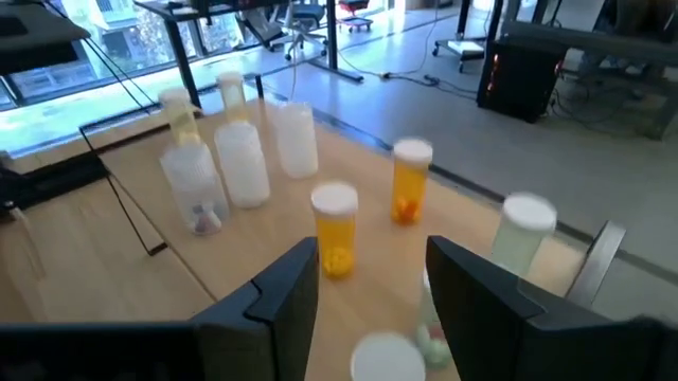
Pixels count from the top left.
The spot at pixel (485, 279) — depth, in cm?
It's 7.4 cm away.
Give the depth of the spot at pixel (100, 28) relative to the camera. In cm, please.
I'd estimate 296.2 cm.
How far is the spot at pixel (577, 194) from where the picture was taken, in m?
Approximately 1.874 m.
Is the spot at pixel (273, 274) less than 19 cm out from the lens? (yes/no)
Yes.
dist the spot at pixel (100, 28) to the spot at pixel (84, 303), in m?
The distance is about 3.531 m.
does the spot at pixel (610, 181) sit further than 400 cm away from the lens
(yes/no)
No.
